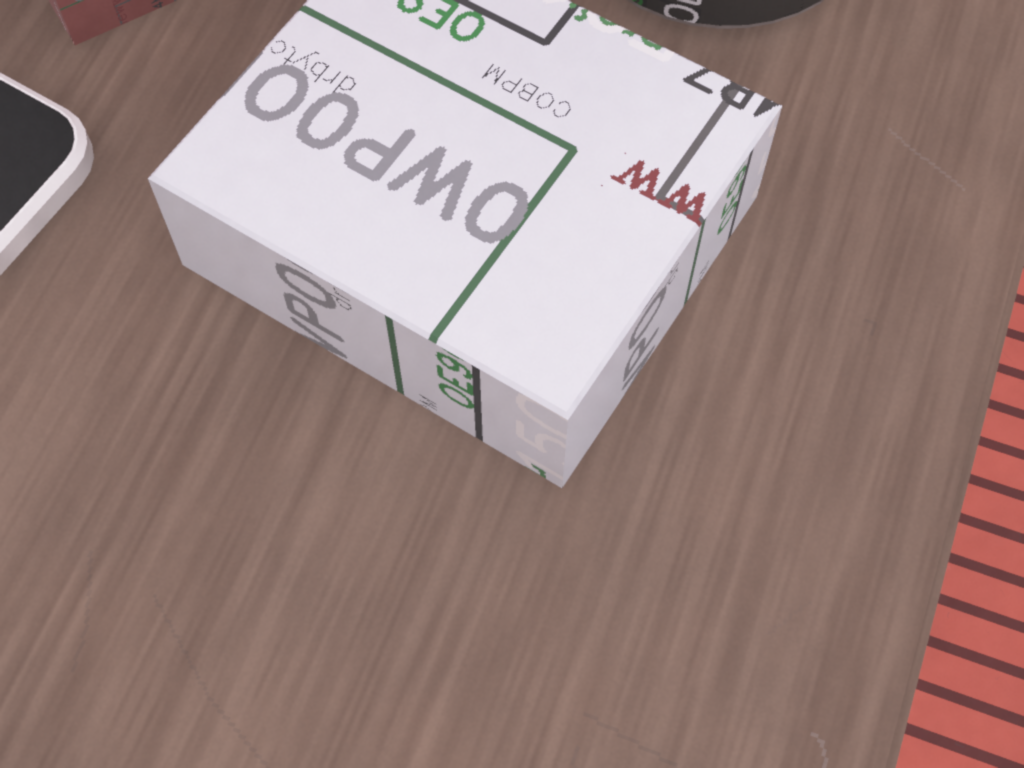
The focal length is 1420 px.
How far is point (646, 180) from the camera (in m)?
0.249
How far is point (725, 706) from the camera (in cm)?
24.0
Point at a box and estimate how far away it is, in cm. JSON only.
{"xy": [471, 203], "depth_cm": 24.7}
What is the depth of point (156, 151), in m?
0.290
